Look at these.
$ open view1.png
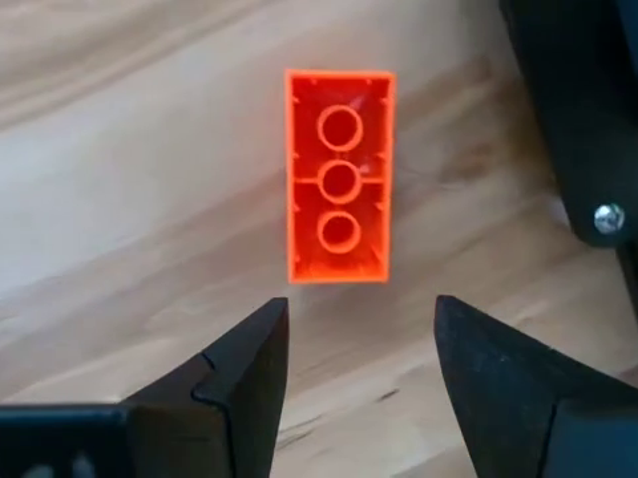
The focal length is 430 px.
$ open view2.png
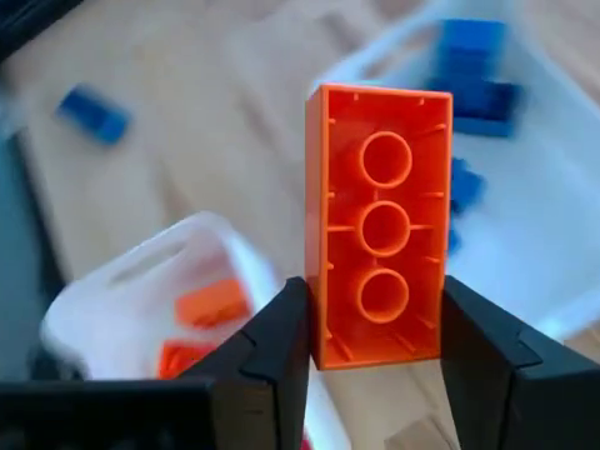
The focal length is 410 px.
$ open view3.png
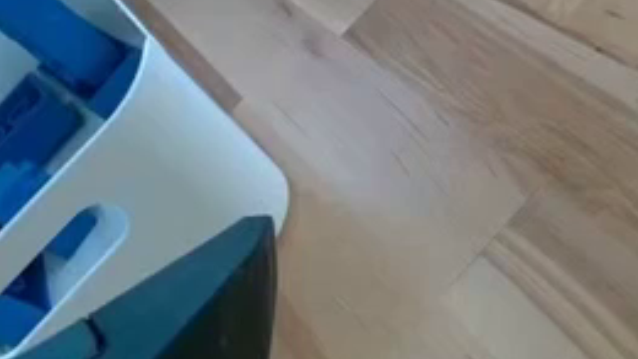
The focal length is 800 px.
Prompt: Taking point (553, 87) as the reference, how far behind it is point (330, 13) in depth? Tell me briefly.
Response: Close to 8.2 centimeters.

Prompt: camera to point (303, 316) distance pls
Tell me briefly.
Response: About 25.3 centimeters.

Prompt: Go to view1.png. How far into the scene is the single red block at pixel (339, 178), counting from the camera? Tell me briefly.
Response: Looks like 13.5 centimeters.

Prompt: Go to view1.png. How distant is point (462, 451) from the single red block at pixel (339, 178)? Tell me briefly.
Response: They're about 13.5 centimeters apart.

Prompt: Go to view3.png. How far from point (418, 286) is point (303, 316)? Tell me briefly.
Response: They're about 4.0 centimeters apart.

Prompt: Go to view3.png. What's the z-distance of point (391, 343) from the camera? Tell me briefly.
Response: The camera is 23.0 centimeters from point (391, 343).

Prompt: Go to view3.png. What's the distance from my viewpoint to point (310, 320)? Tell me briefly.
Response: Roughly 25.0 centimeters from the viewpoint.

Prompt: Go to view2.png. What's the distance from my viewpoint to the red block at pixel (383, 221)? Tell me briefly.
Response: Roughly 9.3 centimeters.

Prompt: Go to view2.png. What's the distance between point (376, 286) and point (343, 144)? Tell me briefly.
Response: approx 3.4 centimeters

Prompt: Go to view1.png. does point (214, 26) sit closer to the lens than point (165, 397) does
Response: no

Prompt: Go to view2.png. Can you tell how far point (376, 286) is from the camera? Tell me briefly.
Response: 9.4 centimeters.

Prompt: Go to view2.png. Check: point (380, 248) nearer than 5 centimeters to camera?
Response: no

